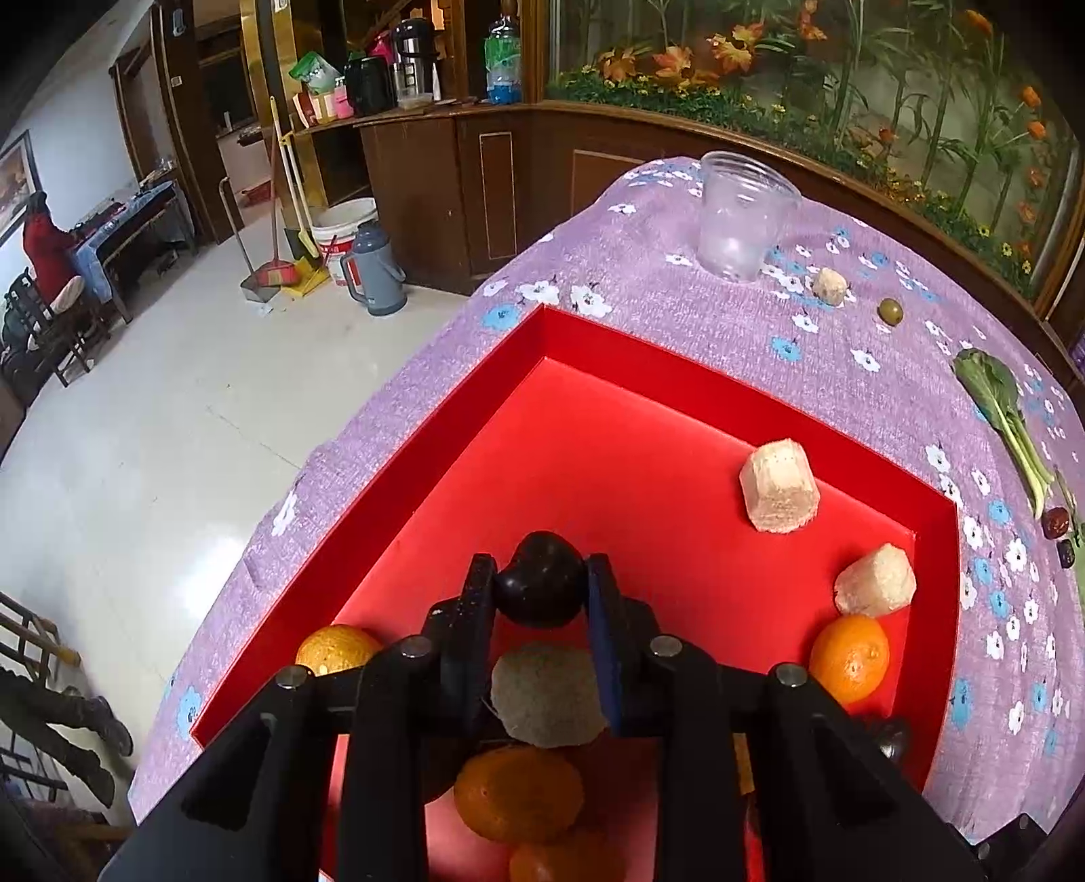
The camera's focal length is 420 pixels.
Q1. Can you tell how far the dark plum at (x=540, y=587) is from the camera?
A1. approx. 0.106 m

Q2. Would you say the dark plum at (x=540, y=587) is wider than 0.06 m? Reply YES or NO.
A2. NO

